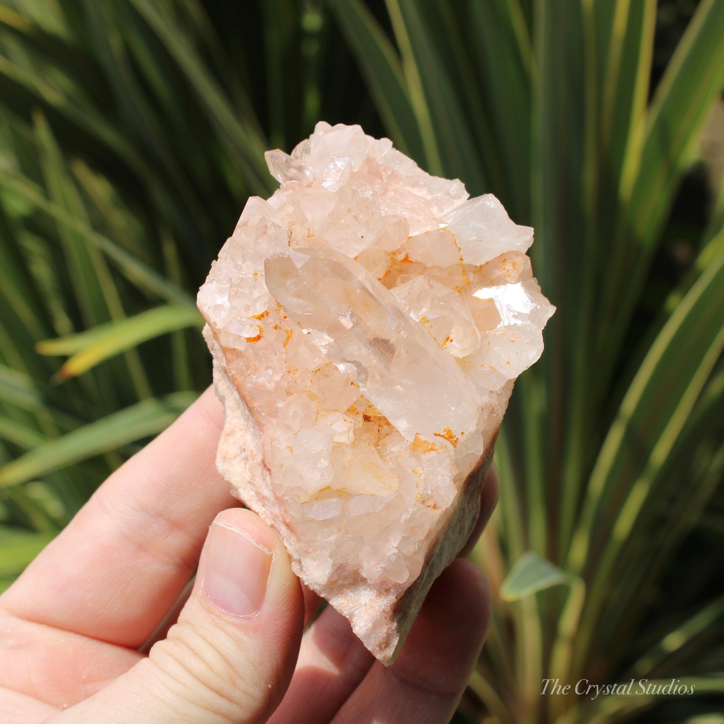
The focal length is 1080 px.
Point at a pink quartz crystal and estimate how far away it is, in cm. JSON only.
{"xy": [369, 366], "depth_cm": 18.5}
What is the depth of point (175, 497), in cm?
25.8
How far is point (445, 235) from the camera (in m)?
0.197
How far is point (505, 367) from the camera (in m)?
0.194
